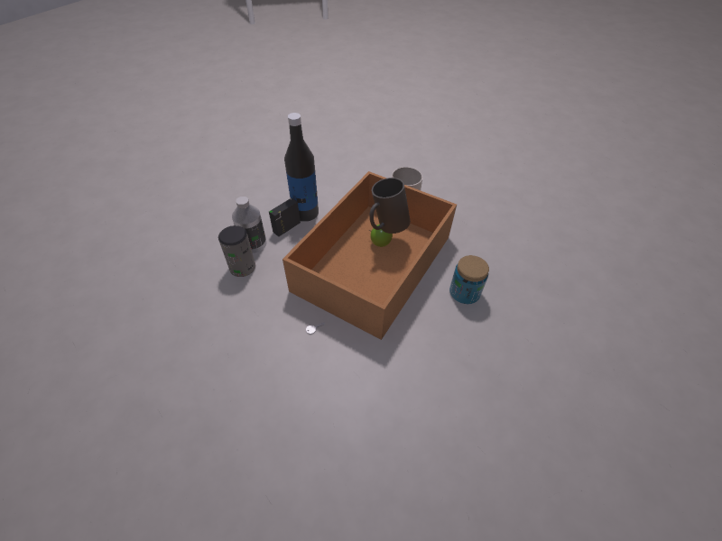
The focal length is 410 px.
Can you tell if the spot at 545,38 is closer to the camera than the jar at 469,279?
=> No.
How far off is the mug at 390,206 from whoever took this picture in inches?
=> 38.6 inches.
Which of the spot at 367,245 or the can at 236,251 is the shorter distance from the camera?
=> The can at 236,251.
What distance separates the bottle at 250,223 from the camera in inches?
=> 40.0 inches.
Am I right that the spot at 300,276 is closer to the camera than the spot at 450,174, or not?
=> Yes.
Need depth of the spot at 27,33 from the camera. (Unit: inches)
=> 78.8 inches.
I need to know: is the spot at 653,22 nearer the camera than the spot at 513,500 is?
=> No.
distance from the mug at 390,206 to the can at 236,251 in inches?
=> 14.8 inches.
